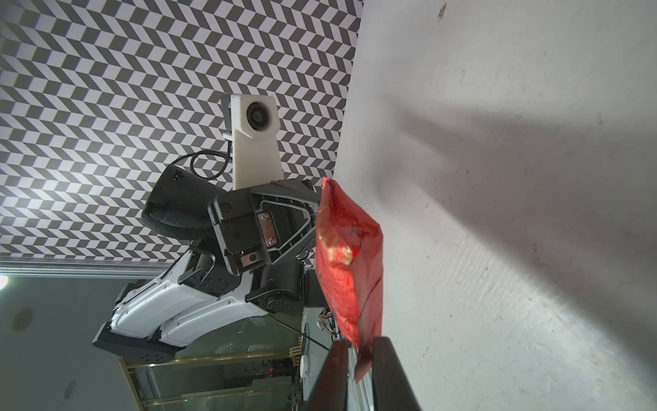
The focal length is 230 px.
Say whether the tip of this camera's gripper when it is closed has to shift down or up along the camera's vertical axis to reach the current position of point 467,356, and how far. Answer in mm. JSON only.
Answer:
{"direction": "down", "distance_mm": 31}

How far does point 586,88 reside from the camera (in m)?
0.096

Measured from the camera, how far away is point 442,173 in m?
0.174

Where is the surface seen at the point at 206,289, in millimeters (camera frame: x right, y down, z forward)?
(-188, 98, 317)

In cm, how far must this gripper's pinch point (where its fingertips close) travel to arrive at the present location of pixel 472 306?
9.2

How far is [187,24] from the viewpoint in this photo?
0.424 meters

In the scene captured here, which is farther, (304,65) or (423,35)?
(304,65)

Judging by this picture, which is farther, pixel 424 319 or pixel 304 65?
pixel 304 65

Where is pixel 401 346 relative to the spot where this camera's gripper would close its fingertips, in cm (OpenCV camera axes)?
(5.3, 6.0, 11.2)

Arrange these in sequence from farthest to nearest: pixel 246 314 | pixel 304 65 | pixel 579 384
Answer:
pixel 304 65, pixel 246 314, pixel 579 384

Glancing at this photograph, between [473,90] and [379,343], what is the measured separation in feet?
0.518

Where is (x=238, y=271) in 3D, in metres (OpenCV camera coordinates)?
(-0.092, 0.048, 0.203)

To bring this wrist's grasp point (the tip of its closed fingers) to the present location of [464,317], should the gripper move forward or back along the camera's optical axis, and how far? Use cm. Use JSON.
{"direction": "forward", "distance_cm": 5.1}

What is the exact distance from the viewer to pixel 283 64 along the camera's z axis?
0.481 meters

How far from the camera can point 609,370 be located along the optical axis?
0.084 m

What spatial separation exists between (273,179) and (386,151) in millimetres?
129

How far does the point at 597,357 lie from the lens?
8.7cm

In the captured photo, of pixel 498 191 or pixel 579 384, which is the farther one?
pixel 498 191

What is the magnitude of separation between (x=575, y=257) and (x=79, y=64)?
28.28 inches

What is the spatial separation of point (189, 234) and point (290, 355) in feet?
9.871

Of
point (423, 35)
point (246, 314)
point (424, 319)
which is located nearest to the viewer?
point (424, 319)

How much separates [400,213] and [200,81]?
0.489 metres

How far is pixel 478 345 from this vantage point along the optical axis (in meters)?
0.136

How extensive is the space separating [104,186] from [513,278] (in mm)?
762

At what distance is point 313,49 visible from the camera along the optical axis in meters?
0.480

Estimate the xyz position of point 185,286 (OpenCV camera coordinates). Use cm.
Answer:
(-21.0, 9.0, 30.5)

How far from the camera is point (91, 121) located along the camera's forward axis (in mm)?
465
